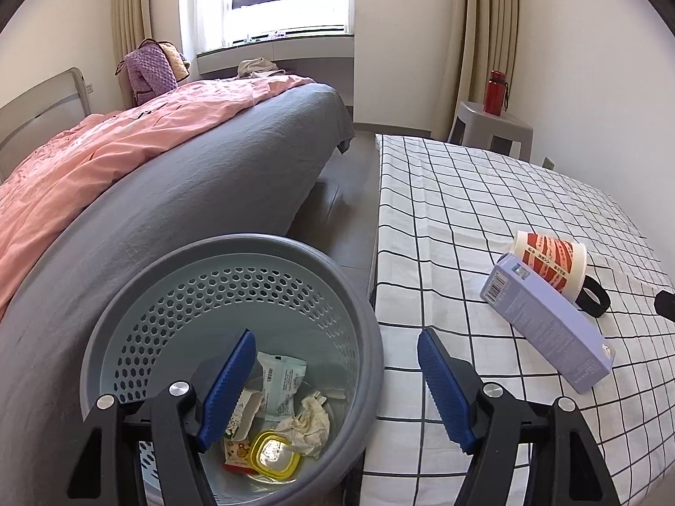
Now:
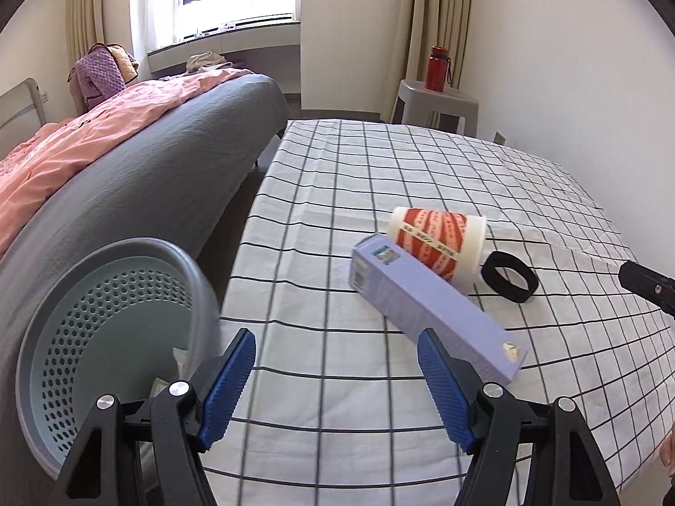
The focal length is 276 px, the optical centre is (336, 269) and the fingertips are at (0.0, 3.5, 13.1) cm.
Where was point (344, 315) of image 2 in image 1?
[482, 323]
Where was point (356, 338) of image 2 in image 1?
[494, 342]
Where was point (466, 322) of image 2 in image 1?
[582, 330]
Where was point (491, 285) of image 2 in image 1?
[578, 302]
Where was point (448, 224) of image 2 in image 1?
[560, 249]
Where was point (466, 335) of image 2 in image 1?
[584, 340]
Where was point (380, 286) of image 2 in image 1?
[516, 298]
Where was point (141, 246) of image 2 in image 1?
[257, 242]
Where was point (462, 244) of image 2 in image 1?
[571, 266]
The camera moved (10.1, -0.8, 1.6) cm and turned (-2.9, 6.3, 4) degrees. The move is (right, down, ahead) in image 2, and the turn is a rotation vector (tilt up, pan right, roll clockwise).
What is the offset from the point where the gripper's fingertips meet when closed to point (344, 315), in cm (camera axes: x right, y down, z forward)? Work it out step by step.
In image 1: (482, 323)
Lens distortion: too large to triangulate
Depth ≈ 21.6 cm
Right of the camera = (x − centre x) × depth / focal length = (344 − 336) × 21.6 / 276 = 0.6 cm
Down from the camera = (y − centre y) × depth / focal length = (315 − 269) × 21.6 / 276 = 3.6 cm
Offset = (right, down, depth) − fingertips = (0.6, 3.6, 21.6) − (0.0, 3.5, 13.1) = (0.6, 0.1, 8.5) cm
Between the fingers? no
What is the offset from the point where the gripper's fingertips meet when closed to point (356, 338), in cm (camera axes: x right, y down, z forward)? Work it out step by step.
In image 1: (494, 342)
Lens distortion: too large to triangulate
Depth ≈ 20.3 cm
Right of the camera ≈ 1.6 cm
Down from the camera ≈ 5.2 cm
Offset = (right, down, depth) − fingertips = (1.6, 5.2, 20.3) − (0.0, 3.5, 13.1) = (1.6, 1.7, 7.2) cm
Between the fingers? no
